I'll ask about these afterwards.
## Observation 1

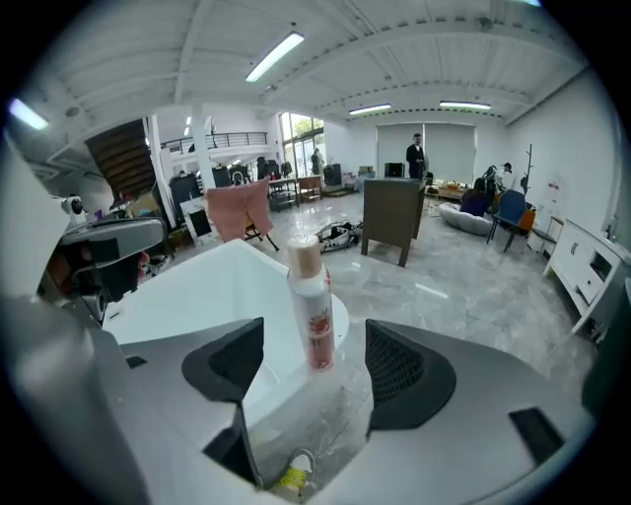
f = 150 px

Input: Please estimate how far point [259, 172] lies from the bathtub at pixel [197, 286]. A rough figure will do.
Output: 3.9m
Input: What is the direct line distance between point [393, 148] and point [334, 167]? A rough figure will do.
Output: ~2.3m
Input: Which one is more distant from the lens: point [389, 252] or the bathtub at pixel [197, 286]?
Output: I think point [389, 252].
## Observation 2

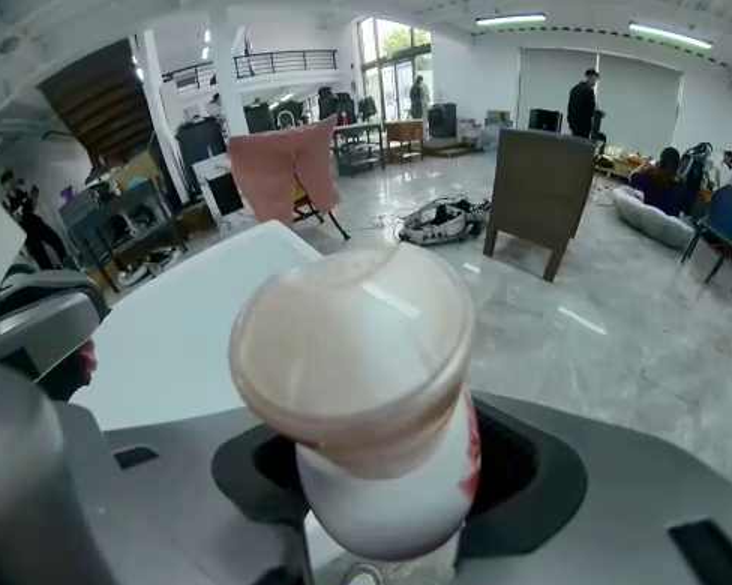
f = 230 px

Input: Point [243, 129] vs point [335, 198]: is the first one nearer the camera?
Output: no
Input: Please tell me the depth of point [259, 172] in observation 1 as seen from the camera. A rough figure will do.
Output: I'd say 3.6m.
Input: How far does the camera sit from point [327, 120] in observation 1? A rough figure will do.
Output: Looks like 4.0m.
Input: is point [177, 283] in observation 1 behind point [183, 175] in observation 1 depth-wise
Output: no
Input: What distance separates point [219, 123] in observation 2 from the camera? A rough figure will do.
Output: 2.3m, roughly.
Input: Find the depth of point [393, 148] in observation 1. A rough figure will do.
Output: About 4.2m.
